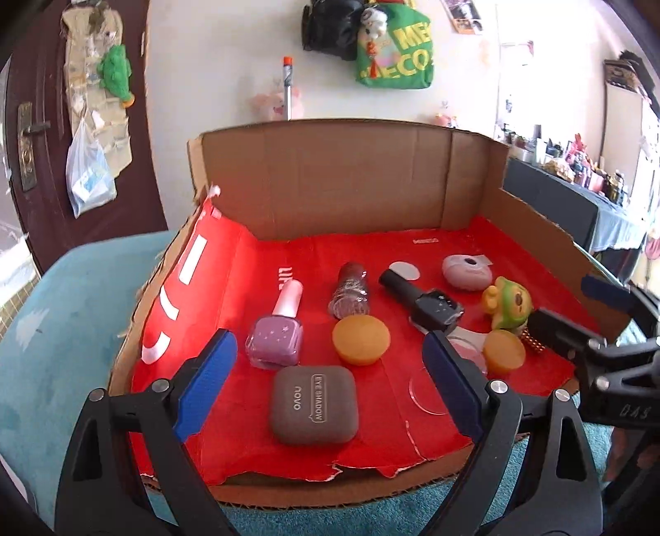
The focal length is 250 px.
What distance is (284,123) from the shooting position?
0.22m

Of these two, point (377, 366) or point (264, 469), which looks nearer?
point (264, 469)

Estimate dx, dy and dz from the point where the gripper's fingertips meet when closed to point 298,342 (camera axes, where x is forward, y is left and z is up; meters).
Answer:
(0.029, 0.019, -0.017)

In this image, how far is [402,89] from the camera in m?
0.83

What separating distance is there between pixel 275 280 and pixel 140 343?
0.14 m

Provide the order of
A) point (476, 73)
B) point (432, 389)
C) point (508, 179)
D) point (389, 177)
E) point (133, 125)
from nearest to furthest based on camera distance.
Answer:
point (432, 389) < point (389, 177) < point (133, 125) < point (476, 73) < point (508, 179)

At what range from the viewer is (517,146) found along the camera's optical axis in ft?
3.26

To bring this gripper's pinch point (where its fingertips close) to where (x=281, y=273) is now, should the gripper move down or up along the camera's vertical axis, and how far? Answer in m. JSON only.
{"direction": "up", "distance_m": 0.025}

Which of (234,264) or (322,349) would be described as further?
(234,264)

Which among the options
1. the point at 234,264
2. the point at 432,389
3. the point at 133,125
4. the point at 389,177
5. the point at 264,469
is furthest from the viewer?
the point at 133,125

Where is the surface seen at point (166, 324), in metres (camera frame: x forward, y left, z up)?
(0.138, 0.105, -0.040)

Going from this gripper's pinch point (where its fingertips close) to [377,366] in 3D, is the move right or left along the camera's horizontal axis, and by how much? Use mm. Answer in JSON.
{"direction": "right", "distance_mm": 33}

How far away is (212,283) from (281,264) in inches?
3.17

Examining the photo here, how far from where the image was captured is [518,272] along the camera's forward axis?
235 millimetres

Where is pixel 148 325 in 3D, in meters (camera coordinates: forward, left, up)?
(0.116, 0.102, -0.035)

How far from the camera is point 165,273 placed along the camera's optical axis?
0.15 metres

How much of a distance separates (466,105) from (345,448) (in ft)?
4.49

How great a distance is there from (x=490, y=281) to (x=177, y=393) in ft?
0.83

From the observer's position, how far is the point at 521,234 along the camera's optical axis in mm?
237

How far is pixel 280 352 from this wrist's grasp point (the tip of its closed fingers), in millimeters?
41

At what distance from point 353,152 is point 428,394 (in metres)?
0.23

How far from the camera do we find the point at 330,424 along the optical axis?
0.11 m

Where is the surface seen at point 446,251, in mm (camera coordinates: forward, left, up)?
(281, -143, 14)

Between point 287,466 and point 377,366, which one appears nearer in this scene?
point 287,466

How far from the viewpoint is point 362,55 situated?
700 millimetres

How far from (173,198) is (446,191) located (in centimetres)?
128.3

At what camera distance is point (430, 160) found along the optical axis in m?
0.26
